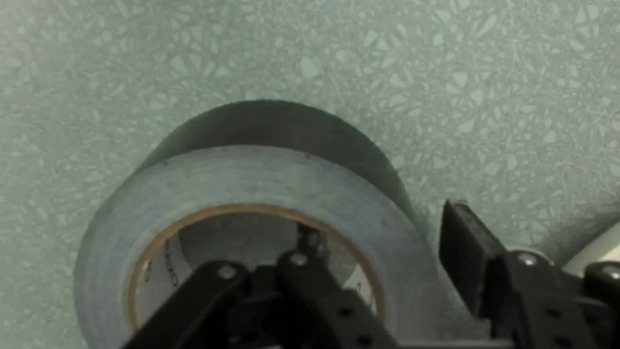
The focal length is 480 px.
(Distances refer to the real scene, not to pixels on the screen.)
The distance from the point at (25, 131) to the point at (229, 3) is 0.096 m.
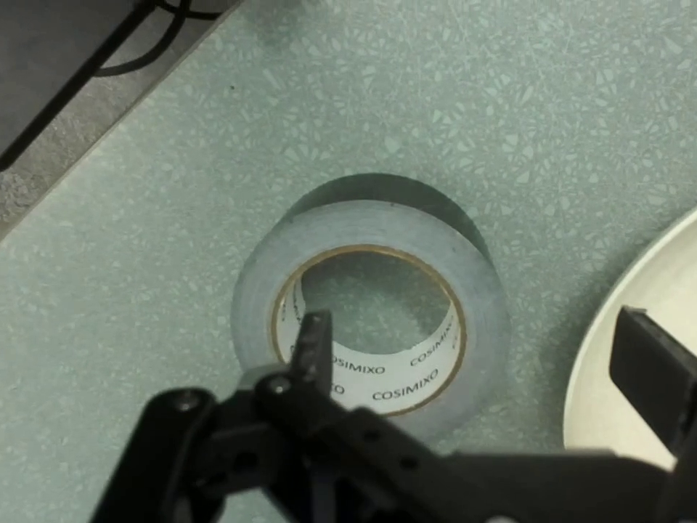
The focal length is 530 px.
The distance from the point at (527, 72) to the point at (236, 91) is 0.131 m.
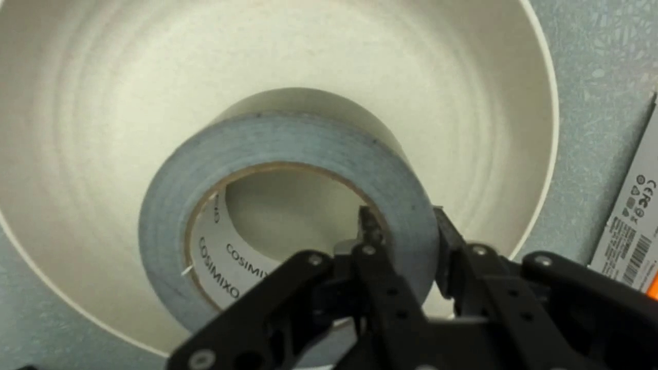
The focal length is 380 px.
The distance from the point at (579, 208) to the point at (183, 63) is 0.228 m.
